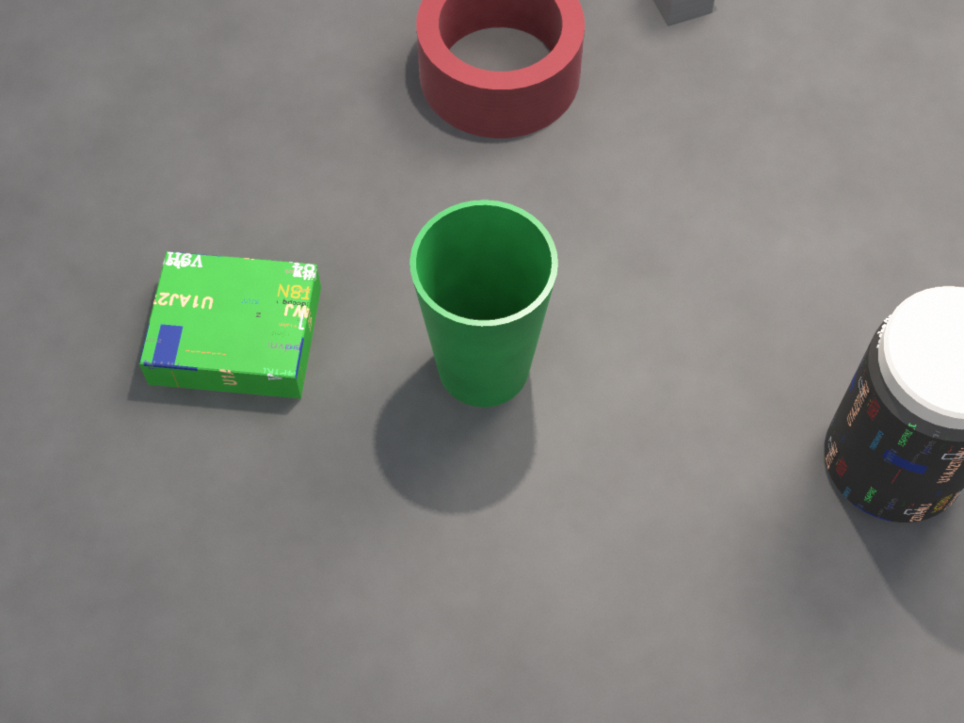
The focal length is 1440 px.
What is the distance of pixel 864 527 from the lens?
77.9cm

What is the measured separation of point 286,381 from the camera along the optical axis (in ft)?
2.617

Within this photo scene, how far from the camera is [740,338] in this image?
83.4 centimetres

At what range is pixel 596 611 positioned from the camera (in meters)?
0.757

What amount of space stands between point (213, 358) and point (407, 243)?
0.464 feet

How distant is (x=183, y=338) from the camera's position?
0.804 meters

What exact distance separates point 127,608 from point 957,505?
0.449 meters

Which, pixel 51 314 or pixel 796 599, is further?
pixel 51 314

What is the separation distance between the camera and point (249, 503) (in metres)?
0.786

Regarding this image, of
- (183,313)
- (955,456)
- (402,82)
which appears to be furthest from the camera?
(402,82)

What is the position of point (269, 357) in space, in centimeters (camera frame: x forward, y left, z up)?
(79.8, 11.7, 0.2)

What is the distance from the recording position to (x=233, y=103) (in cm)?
91.4

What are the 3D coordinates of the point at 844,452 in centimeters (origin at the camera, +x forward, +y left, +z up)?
(75.6, -19.0, -4.8)

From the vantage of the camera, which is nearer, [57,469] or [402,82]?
[57,469]

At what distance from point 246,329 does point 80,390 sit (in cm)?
10.3

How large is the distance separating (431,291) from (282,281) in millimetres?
101

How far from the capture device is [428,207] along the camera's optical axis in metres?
0.877
